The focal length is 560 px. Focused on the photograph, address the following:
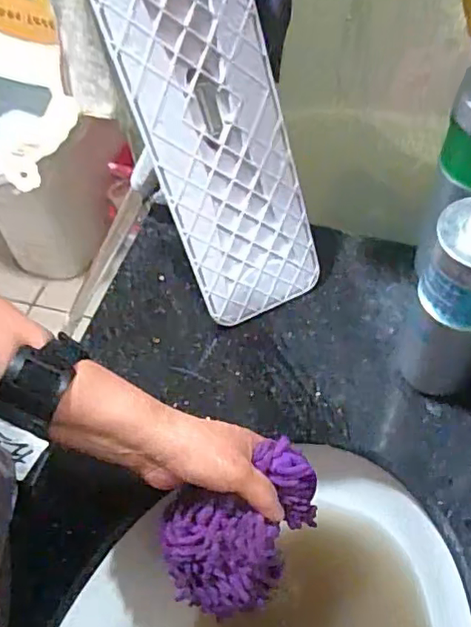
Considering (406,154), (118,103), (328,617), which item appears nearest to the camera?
(328,617)

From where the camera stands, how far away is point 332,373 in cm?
55.4

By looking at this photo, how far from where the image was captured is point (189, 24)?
514 mm

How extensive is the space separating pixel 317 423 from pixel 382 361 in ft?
0.316

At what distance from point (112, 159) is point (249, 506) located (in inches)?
46.09

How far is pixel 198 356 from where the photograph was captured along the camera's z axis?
1.898 feet

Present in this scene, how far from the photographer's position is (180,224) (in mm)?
555

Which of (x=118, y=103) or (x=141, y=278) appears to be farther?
(x=118, y=103)

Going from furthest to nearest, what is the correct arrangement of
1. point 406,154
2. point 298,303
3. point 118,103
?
point 406,154
point 118,103
point 298,303

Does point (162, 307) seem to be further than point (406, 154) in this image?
No

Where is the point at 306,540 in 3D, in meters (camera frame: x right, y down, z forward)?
(0.069, 0.223, 0.512)

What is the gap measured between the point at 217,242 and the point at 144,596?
33.7cm

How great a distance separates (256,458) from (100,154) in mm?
1133

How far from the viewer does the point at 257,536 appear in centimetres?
41.0

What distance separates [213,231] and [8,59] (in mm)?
1242

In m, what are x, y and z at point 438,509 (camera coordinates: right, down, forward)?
(0.180, 0.173, 0.454)

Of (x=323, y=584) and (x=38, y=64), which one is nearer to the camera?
(x=323, y=584)

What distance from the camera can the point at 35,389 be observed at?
0.380 meters

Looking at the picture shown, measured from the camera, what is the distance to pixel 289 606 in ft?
1.620

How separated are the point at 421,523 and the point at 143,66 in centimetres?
46.3

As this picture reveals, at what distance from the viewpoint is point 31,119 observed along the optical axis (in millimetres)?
1664

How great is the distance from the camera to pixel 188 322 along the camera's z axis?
60.5 cm

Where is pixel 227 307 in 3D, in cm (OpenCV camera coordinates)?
(-0.3, 0.2, 58.6)
